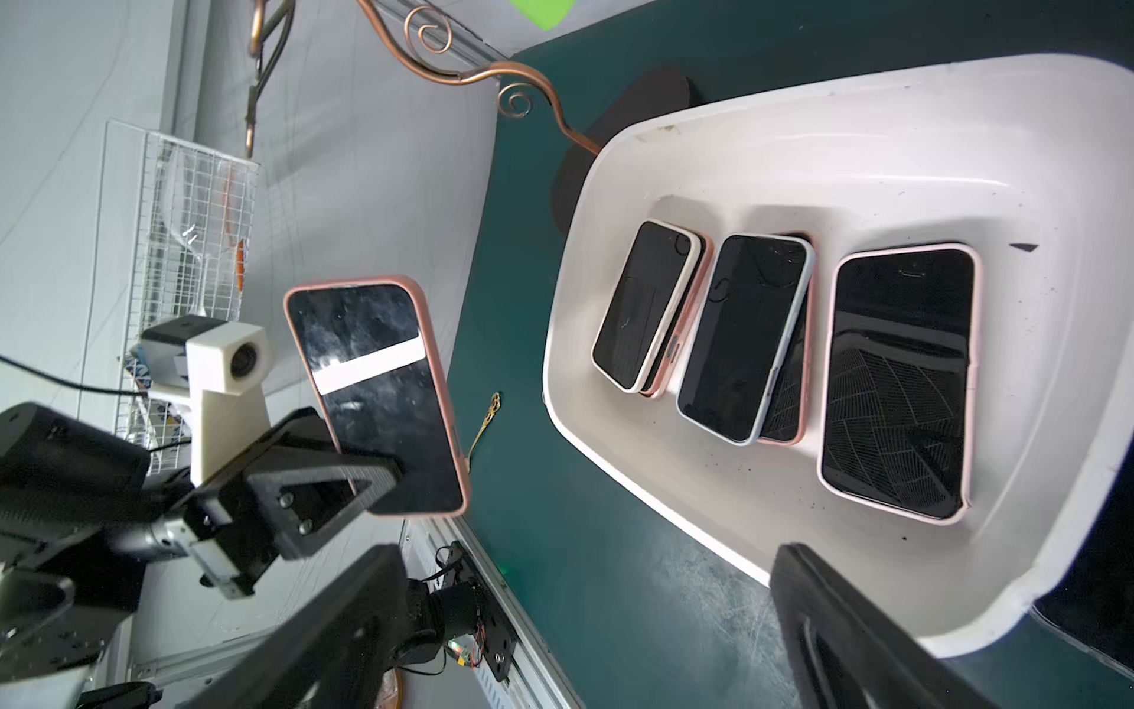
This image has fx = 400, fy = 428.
* **the pink phone seen at [360, 323] length estimate:** 13 cm.
* **the pink-cased phone seen at [403, 282] depth:** 20 cm.
* **the pink phone seen at [360, 323] → the pink-cased phone seen at [403, 282] length:** 3 cm.
